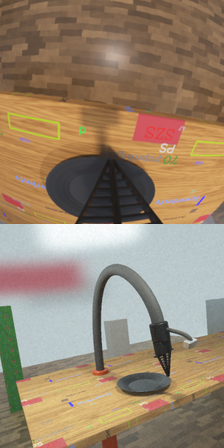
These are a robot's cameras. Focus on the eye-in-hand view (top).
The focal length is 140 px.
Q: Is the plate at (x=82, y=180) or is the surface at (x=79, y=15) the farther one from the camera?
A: the surface at (x=79, y=15)
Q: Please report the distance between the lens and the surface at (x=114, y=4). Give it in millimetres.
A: approx. 755mm
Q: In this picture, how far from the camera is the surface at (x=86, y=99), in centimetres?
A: approx. 97.5cm
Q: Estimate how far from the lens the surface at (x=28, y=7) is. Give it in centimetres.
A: approx. 72.2cm
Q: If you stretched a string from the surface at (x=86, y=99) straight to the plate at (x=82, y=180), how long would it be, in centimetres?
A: approx. 77.6cm
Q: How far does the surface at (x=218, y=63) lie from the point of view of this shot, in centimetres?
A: approx. 87.6cm
